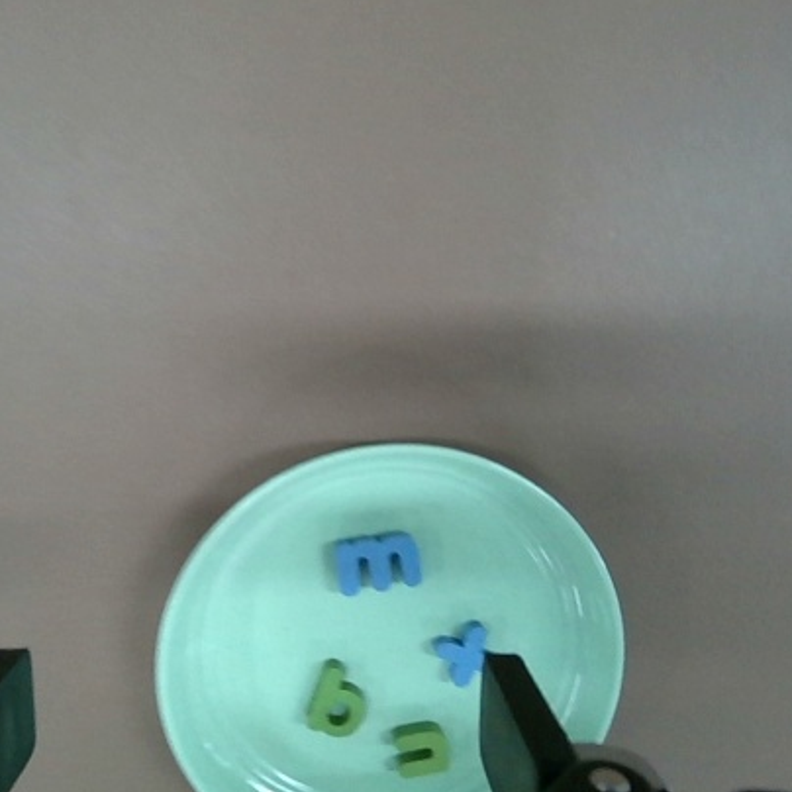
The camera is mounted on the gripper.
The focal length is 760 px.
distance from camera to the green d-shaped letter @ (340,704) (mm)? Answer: about 348 mm
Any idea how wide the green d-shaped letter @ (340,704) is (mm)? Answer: about 25 mm
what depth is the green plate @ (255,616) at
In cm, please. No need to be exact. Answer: about 34 cm
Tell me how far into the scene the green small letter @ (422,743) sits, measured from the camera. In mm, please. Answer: about 345 mm
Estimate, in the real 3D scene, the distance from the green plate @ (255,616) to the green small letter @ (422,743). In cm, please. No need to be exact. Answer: about 10 cm
